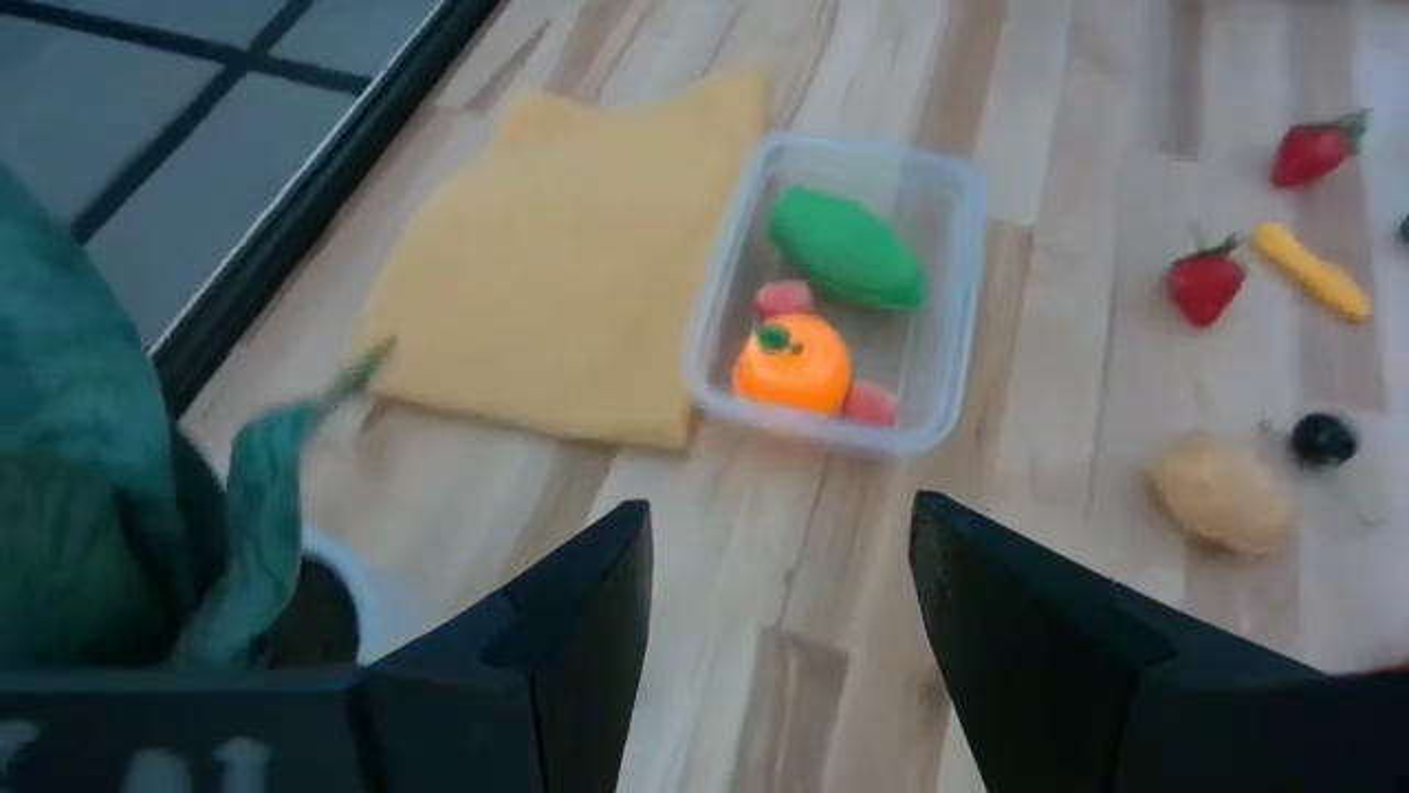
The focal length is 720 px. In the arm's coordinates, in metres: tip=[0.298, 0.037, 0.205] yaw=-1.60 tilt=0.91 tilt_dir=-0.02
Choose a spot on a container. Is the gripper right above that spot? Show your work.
Container: pixel (916, 186)
Spot straight below the gripper: (743, 728)
Error right in the picture ≈ 0.098 m
Error up in the picture ≈ 0.259 m
Picture right, in the arm's axes = (cos(yaw), sin(yaw)) = (cos(-1.60), sin(-1.60)) = (-0.029, -1.000)
Picture up, in the arm's axes = (-sin(yaw), cos(yaw)) = (1.000, -0.029)
Move = error right · picture right + error up · picture up = 0.098 · (-0.029, -1.000) + 0.259 · (1.000, -0.029) = (0.256, -0.106) m
Goal = tip + move = (0.298, 0.037) + (0.256, -0.106) = (0.554, -0.069) m
Length of the move = √(0.256² + (-0.106)²) = 0.277 m
Lined up (within 0.02 m)? 0.277 ≥ 0.02, so no
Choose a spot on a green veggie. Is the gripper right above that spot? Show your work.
Green veggie: pixel (853, 256)
Spot straight below the gripper: (743, 728)
Error right in the picture ≈ 0.059 m
Error up in the picture ≈ 0.208 m
Picture right, in the arm's axes = (cos(yaw), sin(yaw)) = (cos(-1.60), sin(-1.60)) = (-0.029, -1.000)
Picture up, in the arm's axes = (-sin(yaw), cos(yaw)) = (1.000, -0.029)
Move = error right · picture right + error up · picture up = 0.059 · (-0.029, -1.000) + 0.208 · (1.000, -0.029) = (0.206, -0.065) m
Goal = tip + move = (0.298, 0.037) + (0.206, -0.065) = (0.504, -0.028) m
Length of the move = √(0.206² + (-0.065)²) = 0.216 m
Lined up (within 0.02 m)? 0.216 ≥ 0.02, so no
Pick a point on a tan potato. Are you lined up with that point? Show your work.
Tan potato: pixel (1220, 494)
Spot straight below the gripper: (743, 728)
Error right in the picture ≈ 0.202 m
Error up in the picture ≈ 0.083 m
Picture right, in the arm's axes = (cos(yaw), sin(yaw)) = (cos(-1.60), sin(-1.60)) = (-0.029, -1.000)
Picture up, in the arm's axes = (-sin(yaw), cos(yaw)) = (1.000, -0.029)
Move = error right · picture right + error up · picture up = 0.202 · (-0.029, -1.000) + 0.083 · (1.000, -0.029) = (0.077, -0.204) m
Goal = tip + move = (0.298, 0.037) + (0.077, -0.204) = (0.375, -0.167) m
Length of the move = √(0.077² + (-0.204)²) = 0.218 m
Lined up (within 0.02 m)? 0.218 ≥ 0.02, so no
